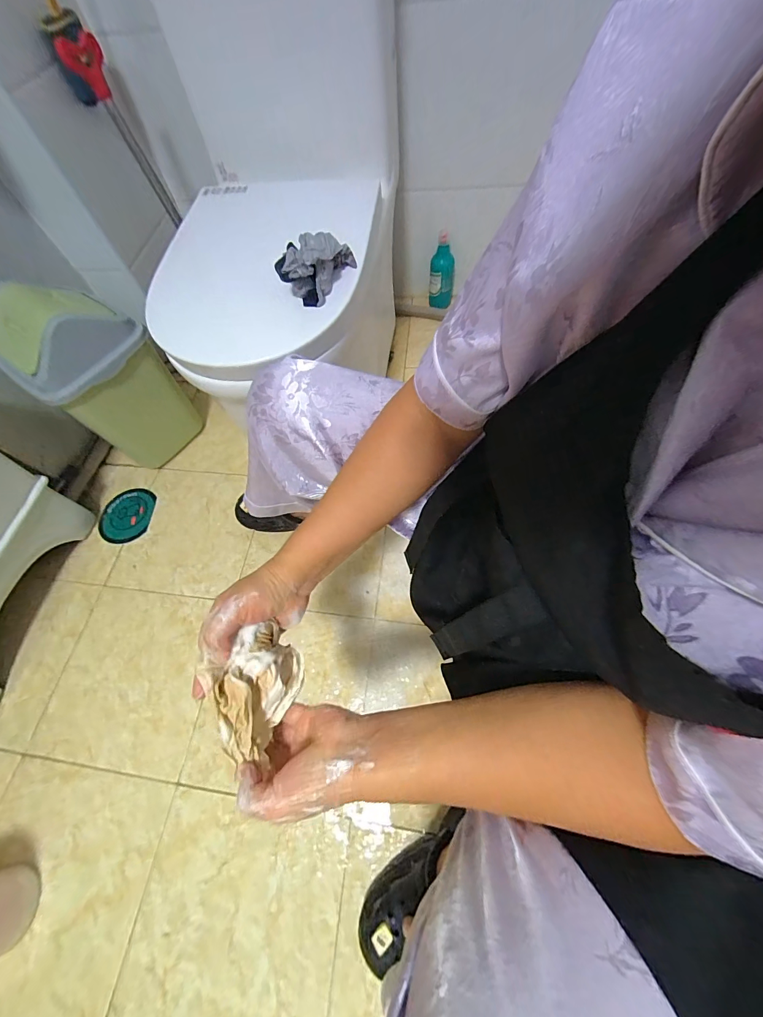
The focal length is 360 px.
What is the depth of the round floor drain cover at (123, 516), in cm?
90.8
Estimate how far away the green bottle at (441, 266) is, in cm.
108.6
